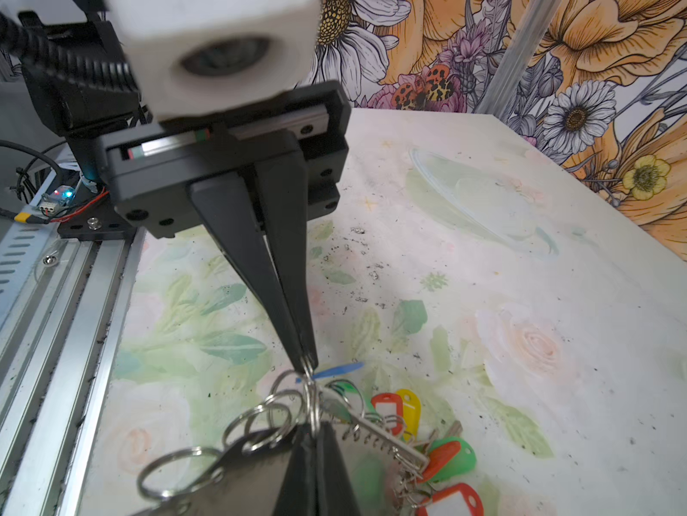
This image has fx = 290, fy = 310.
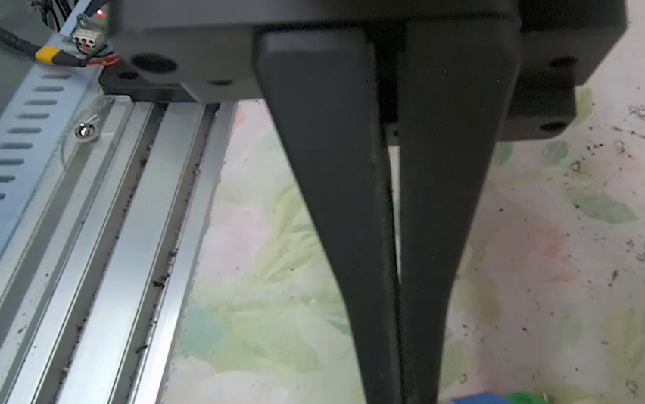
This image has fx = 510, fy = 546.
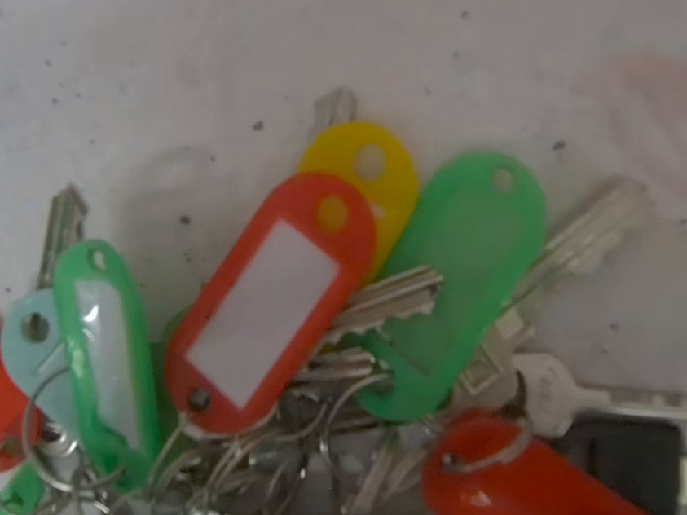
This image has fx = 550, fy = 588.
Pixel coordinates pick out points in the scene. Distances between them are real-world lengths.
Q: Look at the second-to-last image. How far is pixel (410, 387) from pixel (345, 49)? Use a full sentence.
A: The vector from pixel (410, 387) to pixel (345, 49) has a length of 2.4 inches.
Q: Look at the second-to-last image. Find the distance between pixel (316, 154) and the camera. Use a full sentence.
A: The estimated depth of pixel (316, 154) from the camera is 3.6 inches.
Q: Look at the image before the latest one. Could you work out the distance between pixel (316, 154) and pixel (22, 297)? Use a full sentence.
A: Pixel (22, 297) lies at a distance from pixel (316, 154) of about 8.5 inches.
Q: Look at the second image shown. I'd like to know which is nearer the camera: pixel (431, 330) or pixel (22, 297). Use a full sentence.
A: Between pixel (431, 330) and pixel (22, 297), the one more in the foreground is pixel (431, 330).
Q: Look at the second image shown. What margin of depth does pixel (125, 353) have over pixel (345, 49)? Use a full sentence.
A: Taking pixel (345, 49) as the reference, pixel (125, 353) is farther away by 5.7 inches.
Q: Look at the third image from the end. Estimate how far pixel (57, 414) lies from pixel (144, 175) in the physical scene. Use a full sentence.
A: Measured point to point, pixel (144, 175) and pixel (57, 414) are 7.8 inches apart.
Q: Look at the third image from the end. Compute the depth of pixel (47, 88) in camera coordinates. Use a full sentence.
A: From the lens, pixel (47, 88) is about 8.7 inches away.
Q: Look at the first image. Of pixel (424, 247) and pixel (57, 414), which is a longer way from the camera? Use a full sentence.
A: Of pixel (424, 247) and pixel (57, 414), the more remote from the camera is pixel (424, 247).
